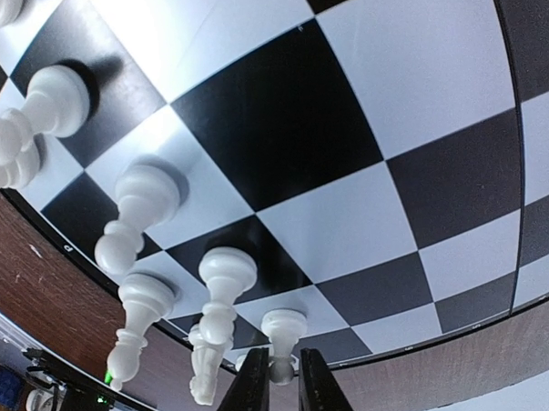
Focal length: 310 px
What distance is the spot at (x=25, y=306) from the camera at? A rough figure will do. Answer in a sentence. Answer: The estimated depth of the spot at (x=25, y=306) from the camera is 177 millimetres.
How much farther than the spot at (x=191, y=366) is the spot at (x=71, y=392) from the camera? A rough figure will do. Answer in a sentence. Answer: Subtracting the depth of the spot at (x=191, y=366) from that of the spot at (x=71, y=392) gives 84 millimetres.
Depth estimate for the spot at (x=444, y=388), please. A rough figure will do. Answer in a sentence. Answer: In camera coordinates, the spot at (x=444, y=388) has a depth of 219 millimetres.
The spot at (x=25, y=306) from the spot at (x=191, y=366), distance? A rough figure will do. Answer in a sentence. Answer: The actual distance between the spot at (x=25, y=306) and the spot at (x=191, y=366) is close to 139 millimetres.
For this image, determine the depth of the spot at (x=36, y=185). A rough figure will do. Answer in a sentence. Answer: The z-distance from the camera to the spot at (x=36, y=185) is 71 millimetres.
